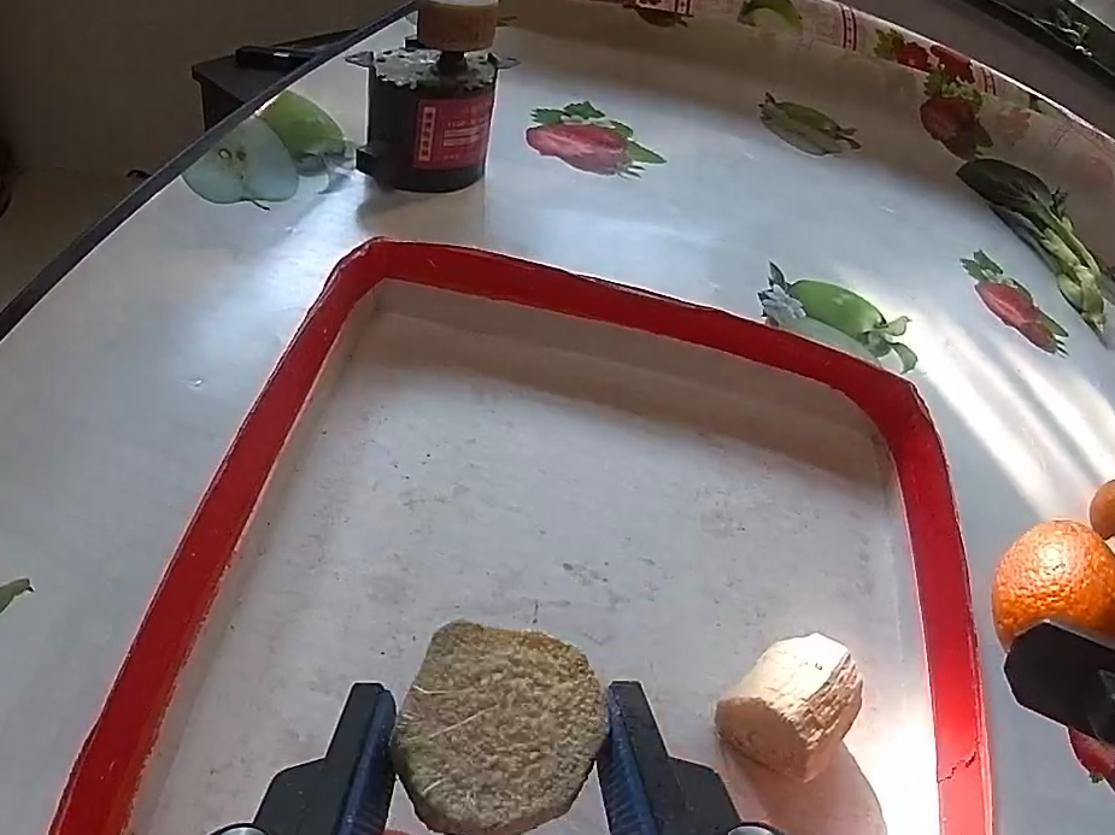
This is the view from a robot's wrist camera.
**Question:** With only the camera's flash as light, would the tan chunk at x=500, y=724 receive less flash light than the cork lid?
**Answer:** no

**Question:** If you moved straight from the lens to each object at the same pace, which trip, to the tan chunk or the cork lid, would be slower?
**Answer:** the cork lid

